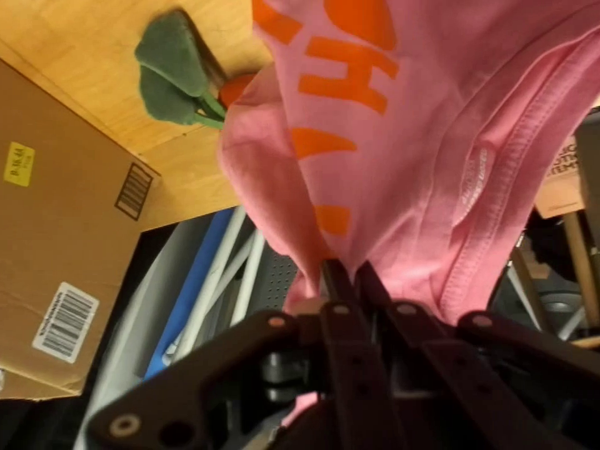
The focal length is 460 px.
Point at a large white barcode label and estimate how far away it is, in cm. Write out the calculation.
Pixel: (60, 335)
Edges: (52, 355), (81, 290)
Span in the image = √((81 − 52)² + (355 − 290)²) = 71 px
Physical span ≈ 7.6 cm
Depth = focal length × physical span ÷ span in the image = 460 × 7.6 ÷ 71 = 49.2 cm
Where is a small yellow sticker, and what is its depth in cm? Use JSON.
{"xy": [22, 154], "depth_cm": 51.3}
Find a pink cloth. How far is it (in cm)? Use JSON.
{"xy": [385, 166], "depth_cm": 17.3}
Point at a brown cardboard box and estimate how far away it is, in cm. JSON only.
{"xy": [2, 224], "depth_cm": 47.4}
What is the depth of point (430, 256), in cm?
18.1
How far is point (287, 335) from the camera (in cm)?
11.9
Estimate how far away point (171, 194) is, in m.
0.702
